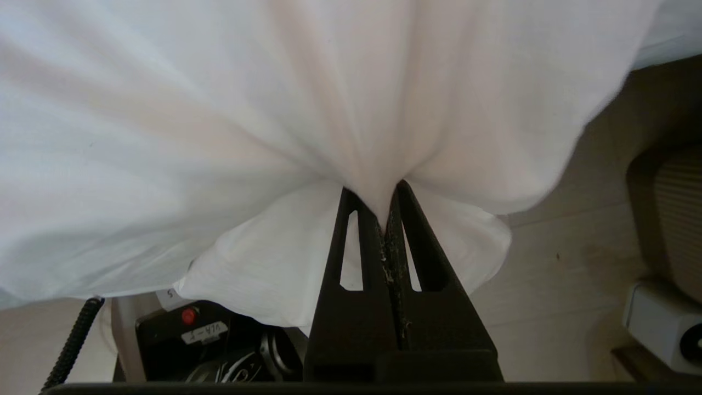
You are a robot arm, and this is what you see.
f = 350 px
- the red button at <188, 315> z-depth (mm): 706
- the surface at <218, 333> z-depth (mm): 696
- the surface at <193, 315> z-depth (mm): 704
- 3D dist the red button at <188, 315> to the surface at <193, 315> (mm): 10
